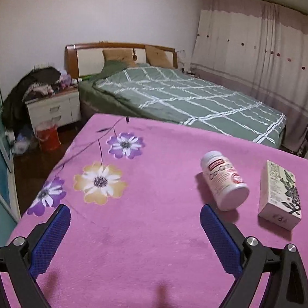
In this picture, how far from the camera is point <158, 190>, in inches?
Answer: approximately 8.6 inches
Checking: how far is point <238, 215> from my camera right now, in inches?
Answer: approximately 7.6 inches
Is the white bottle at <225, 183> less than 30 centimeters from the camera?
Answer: yes
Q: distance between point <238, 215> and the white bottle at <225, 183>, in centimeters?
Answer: approximately 5.6 centimeters
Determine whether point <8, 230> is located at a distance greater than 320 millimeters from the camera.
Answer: yes
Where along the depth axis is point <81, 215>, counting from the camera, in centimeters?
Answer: approximately 16.8 centimeters
